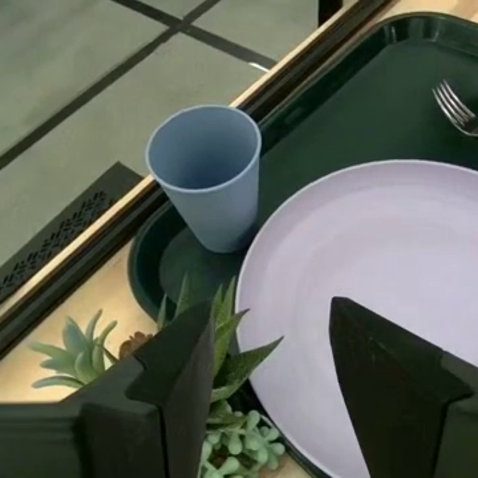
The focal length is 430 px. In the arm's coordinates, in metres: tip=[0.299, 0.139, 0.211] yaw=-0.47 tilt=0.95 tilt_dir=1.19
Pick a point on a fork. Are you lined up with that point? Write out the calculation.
Fork: at (473, 125)
Going straight down, the gripper lands at: (287, 445)
Offset right in the picture ~ 0.200 m
Offset up in the picture ~ 0.280 m
Picture right, in the arm's axes = (cos(yaw), sin(yaw)) = (cos(-0.47), sin(-0.47)) = (0.892, -0.453)
Picture up, in the arm's axes = (-sin(yaw), cos(yaw)) = (0.453, 0.892)
Move = offset right * picture right + offset up * picture up = 0.200 * (0.892, -0.453) + 0.280 * (0.453, 0.892) = (0.305, 0.159) m
Target = tip + move = (0.299, 0.139) + (0.305, 0.159) = (0.604, 0.298) m
Length of the move = sqrt(0.305**2 + 0.159**2) = 0.344 m
Lined up (within 0.02 m)? 0.344 >= 0.02, so no
